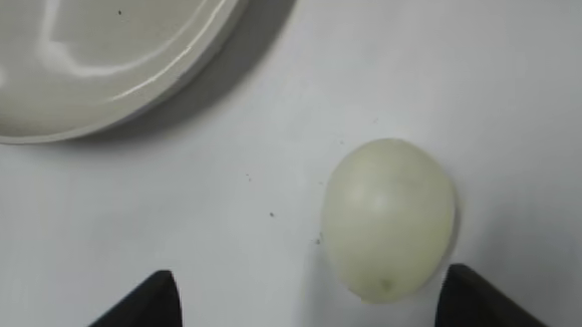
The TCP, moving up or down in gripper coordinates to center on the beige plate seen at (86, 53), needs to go 45 millimetres up.
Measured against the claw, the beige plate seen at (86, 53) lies left.
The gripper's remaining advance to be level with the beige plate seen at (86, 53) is 116 millimetres.
